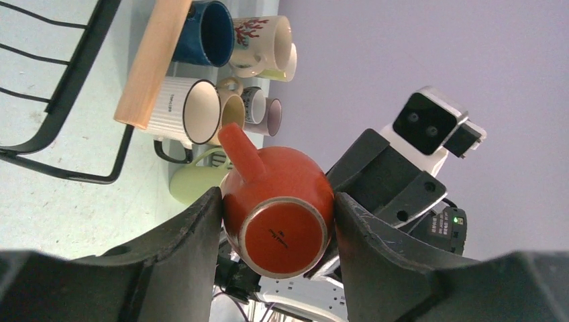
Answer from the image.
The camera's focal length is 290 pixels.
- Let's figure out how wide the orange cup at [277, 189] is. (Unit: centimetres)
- That'd be about 5.0 cm.
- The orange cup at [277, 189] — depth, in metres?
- 0.121 m or so.
